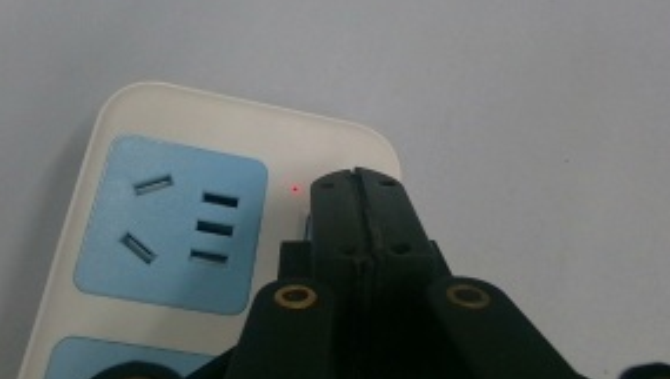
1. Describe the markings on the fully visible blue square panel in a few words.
Five dark slots, two of them slanted
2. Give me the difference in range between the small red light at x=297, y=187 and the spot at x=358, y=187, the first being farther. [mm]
21 mm.
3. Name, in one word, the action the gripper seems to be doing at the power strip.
Pressing
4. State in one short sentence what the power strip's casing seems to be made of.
It seems to be made of smooth, hard plastic.
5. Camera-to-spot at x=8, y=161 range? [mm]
128 mm.
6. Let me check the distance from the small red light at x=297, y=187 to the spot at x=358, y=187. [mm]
24 mm.
